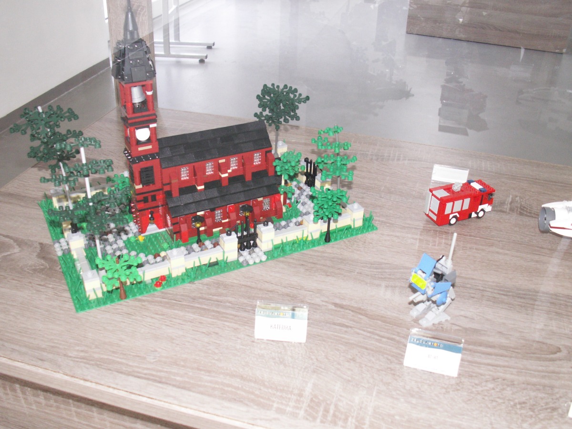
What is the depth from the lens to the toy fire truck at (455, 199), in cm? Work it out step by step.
Edges: (424, 209), (493, 195)
True span across the view ~ 9.6 cm
Span in pixels = sqrt((493 - 424)**2 + (209 - 195)**2) = 70 px
Focal length ~ 580 px
Distance from the camera = focal length * true span / span in pixels = 580 * 9.6 / 70 = 79.5 cm
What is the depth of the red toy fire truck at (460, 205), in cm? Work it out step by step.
Edges: (424, 209), (494, 195)
True span across the view ~ 9.6 cm
Span in pixels = sqrt((494 - 424)**2 + (209 - 195)**2) = 71 px
Distance from the camera = focal length * true span / span in pixels = 580 * 9.6 / 71 = 78.4 cm
